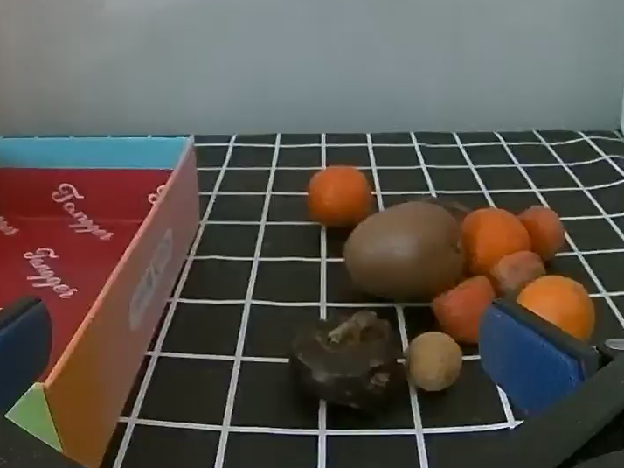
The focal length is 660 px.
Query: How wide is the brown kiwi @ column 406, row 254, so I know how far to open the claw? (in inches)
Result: Just about 2.3 in.
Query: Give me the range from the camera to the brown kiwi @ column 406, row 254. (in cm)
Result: Estimated at 30.3 cm.
